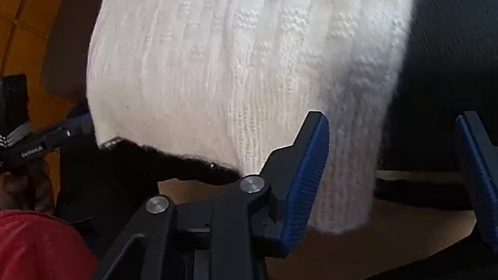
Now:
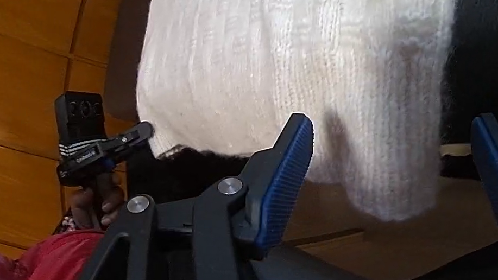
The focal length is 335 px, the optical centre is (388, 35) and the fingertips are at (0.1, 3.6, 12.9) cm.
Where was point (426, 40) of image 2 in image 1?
[375, 82]
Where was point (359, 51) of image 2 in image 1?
[314, 81]
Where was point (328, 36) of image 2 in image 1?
[287, 63]
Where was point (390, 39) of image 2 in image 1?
[344, 76]
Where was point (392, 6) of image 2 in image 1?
[350, 48]
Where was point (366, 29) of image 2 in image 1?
[323, 63]
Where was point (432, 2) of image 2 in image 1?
[385, 50]
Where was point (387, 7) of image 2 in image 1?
[345, 48]
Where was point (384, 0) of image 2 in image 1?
[343, 41]
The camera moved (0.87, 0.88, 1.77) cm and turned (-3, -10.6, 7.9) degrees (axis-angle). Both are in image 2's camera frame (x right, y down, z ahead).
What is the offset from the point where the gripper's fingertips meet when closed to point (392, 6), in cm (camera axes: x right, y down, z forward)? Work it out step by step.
Same point in image 1: (350, 48)
Lens distortion: small
With the camera's turn undone = (350, 48) rotated by (3, 10.6, -7.9) degrees = (413, 31)
Shift in y = 31 - 6 = 25 px
Pixels from centre = 31 - 35 = -4 px
Depth = (focal length * move down - pixels from centre * move ahead) / shift = (335 * 0.88 - (-4) * 1.77) / 25 = (294.8 - (-7.08)) / 25 = 301.88 / 25 = 12.1 cm
Right of the camera = (x - centre x) * depth / focal length = (392 - 388) * 12.1 / 335 = 0.1 cm
Down from the camera = (y - centre y) * depth / focal length = (6 - 35) * 12.1 / 335 = -1.0 cm
From the fingertips = (right, down, depth) - fingertips = (0.1, -1.0, 12.1) - (0.1, 3.6, 12.9) = (0.0, -4.6, -0.8) cm
Between the fingers? no
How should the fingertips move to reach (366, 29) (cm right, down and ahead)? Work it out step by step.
Same point in image 1: (323, 63)
Lens distortion: small
With the camera's turn undone = (323, 63) rotated by (3, 10.6, -7.9) degrees = (389, 49)
Shift in x = 389 - 366 = 23 px
Pixels from centre = 389 - 388 = 1 px
Depth = (focal length * move right - pixels from centre * move ahead) / shift = (335 * 0.87 - 1 * 1.77) / 23 = (291.45 - 1.77) / 23 = 289.68 / 23 = 12.6 cm
Right of the camera = (x - centre x) * depth / focal length = (366 - 388) * 12.6 / 335 = -0.8 cm
Down from the camera = (y - centre y) * depth / focal length = (29 - 35) * 12.6 / 335 = -0.2 cm
From the fingertips = (right, down, depth) - fingertips = (-0.8, -0.2, 12.6) - (0.1, 3.6, 12.9) = (-0.9, -3.8, -0.3) cm
Between the fingers? no
